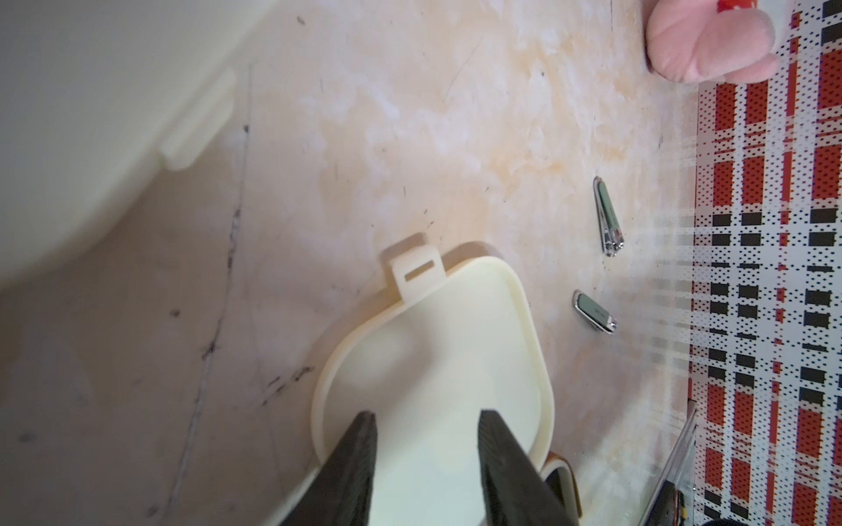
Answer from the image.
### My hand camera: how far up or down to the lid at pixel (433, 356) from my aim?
Up 0.006 m

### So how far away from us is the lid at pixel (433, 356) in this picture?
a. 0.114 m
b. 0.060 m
a. 0.114 m

